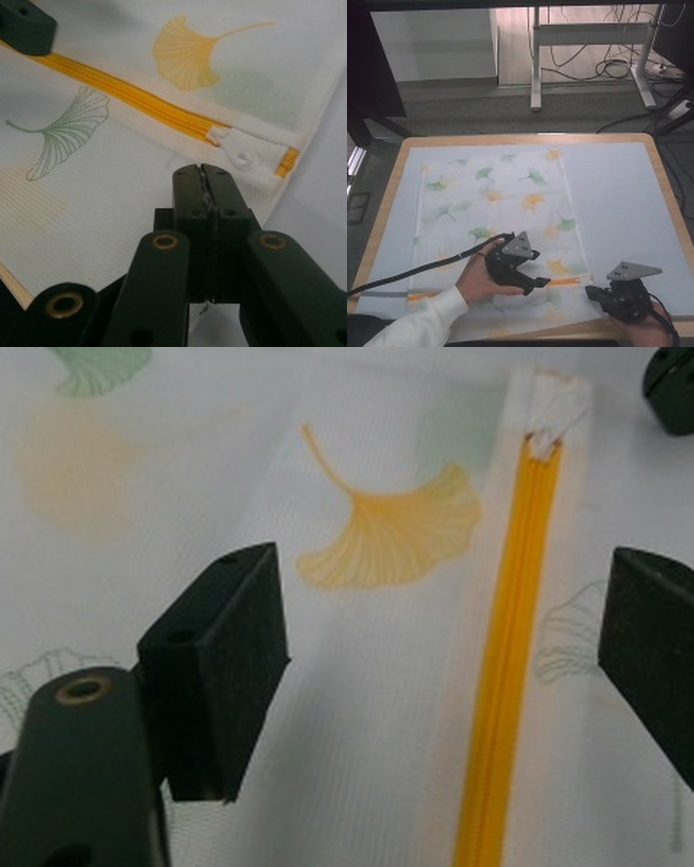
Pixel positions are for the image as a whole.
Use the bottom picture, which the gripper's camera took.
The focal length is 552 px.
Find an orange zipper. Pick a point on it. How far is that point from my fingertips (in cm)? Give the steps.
Where the fingertips would meet: pixel (432, 574), depth: about 10.8 cm
Orange zipper: pixel (505, 673), depth: about 13.2 cm
Ahead = object depth - fingertip depth = 13.2 - 10.8 = 2.4 cm
Right of the fingertips: about 1.9 cm
Down from the fingertips: about 2.2 cm
Total distance = sqrt(ahead^2 + right^2 + down^2) = sqrt(2.4^2 + 1.9^2 + 2.2^2) = 3.8 cm
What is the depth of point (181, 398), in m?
0.164
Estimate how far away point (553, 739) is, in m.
0.125
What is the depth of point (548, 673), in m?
0.133
